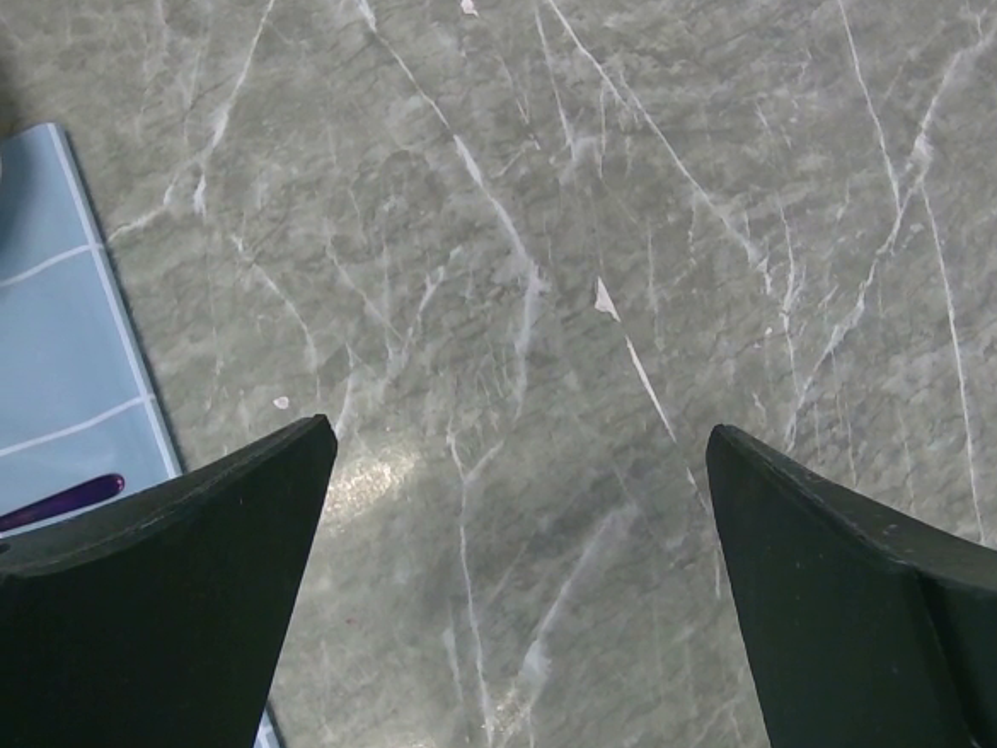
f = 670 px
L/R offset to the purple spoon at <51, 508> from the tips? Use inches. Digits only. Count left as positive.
8.9
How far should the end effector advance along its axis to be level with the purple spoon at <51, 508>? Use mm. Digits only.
58
